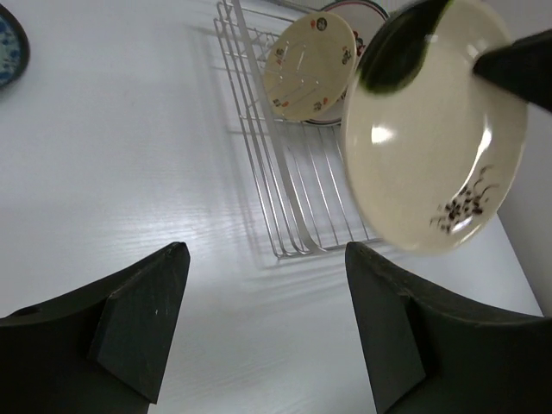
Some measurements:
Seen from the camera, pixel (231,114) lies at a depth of 46.9 centimeters.
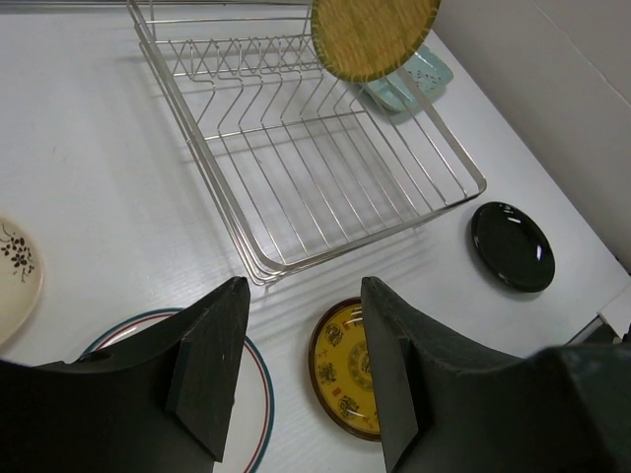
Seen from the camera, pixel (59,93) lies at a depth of 45.1 centimeters.
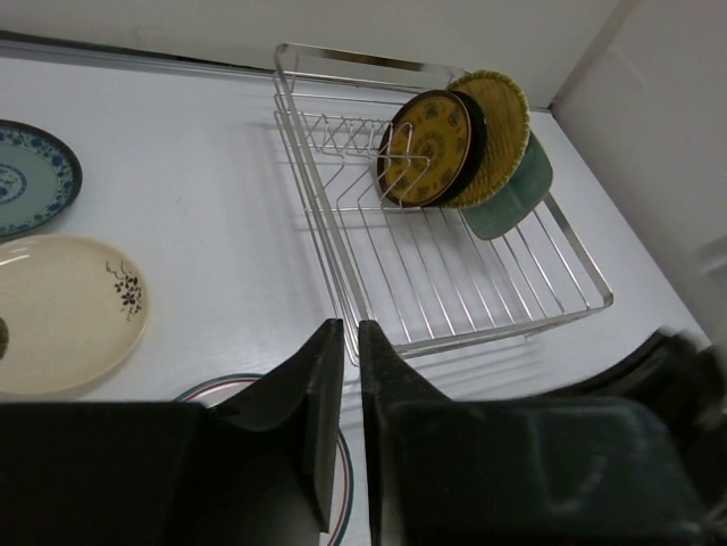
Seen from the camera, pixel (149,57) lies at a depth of 59.4 centimeters.
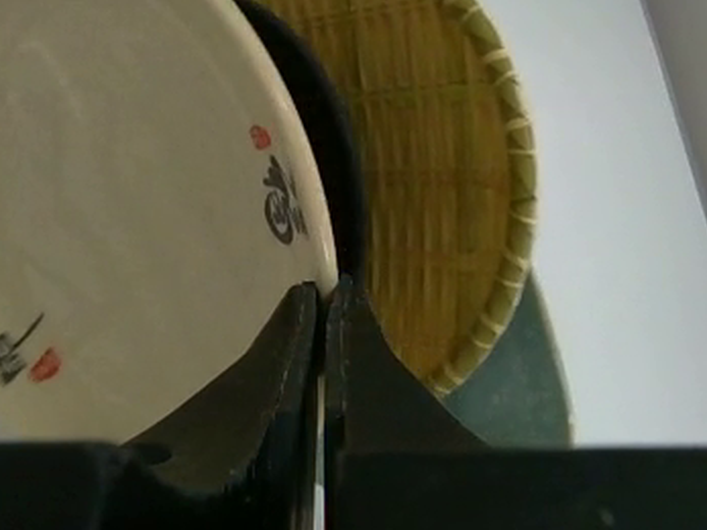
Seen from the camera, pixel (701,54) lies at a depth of 62.6 centimeters.
